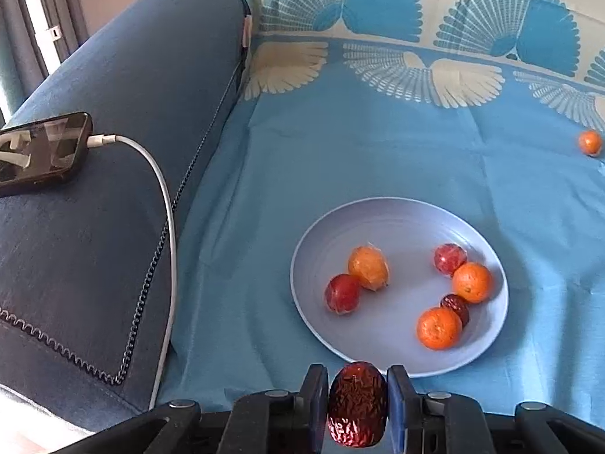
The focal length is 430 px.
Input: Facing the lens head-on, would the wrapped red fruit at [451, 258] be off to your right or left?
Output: left
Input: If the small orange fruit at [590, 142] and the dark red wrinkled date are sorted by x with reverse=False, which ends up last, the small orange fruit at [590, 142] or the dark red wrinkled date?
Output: the small orange fruit
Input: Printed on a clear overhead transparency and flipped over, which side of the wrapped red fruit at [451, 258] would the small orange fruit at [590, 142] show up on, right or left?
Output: left
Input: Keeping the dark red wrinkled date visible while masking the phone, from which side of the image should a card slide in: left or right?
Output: left
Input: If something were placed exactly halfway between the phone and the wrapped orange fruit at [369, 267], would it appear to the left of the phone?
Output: no
